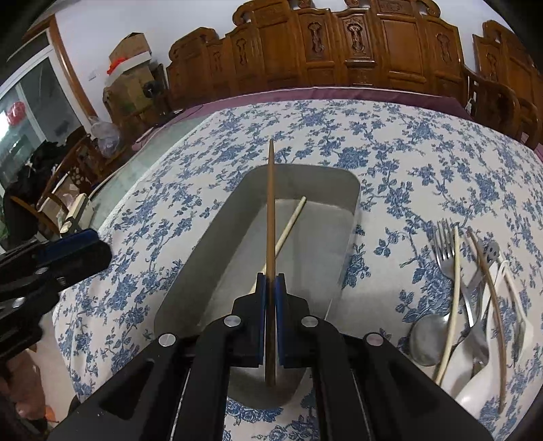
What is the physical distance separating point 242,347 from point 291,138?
36.0 cm

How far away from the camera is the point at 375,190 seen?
0.231 m

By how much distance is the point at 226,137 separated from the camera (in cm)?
44.5

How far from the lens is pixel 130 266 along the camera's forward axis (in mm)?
264

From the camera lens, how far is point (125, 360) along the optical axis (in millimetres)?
167

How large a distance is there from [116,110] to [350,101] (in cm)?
189.5

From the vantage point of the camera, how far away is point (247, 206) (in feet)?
0.764

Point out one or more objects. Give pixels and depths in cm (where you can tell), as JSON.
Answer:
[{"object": "metal spoon", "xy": [427, 339], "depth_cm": 11.4}, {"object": "cloth", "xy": [390, 153], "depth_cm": 26.8}, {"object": "metal tray", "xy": [349, 217]}, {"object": "brown chopstick", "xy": [270, 210]}, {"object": "pale chopstick", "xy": [291, 224], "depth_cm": 23.0}, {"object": "fork", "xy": [444, 244], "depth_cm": 16.1}]

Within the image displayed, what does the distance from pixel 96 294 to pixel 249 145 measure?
1.297 ft

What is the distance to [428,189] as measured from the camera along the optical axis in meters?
0.208

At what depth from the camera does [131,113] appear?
4.139 feet

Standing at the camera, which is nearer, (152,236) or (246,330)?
(246,330)

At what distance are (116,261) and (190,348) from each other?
317 millimetres

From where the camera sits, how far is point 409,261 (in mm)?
167

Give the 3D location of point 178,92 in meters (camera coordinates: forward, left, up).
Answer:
(1.370, 0.781, 1.158)

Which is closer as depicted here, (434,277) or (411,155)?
(434,277)

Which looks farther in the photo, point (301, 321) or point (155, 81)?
point (155, 81)

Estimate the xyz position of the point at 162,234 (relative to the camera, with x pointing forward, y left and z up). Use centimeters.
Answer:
(28.6, 16.2, -0.9)
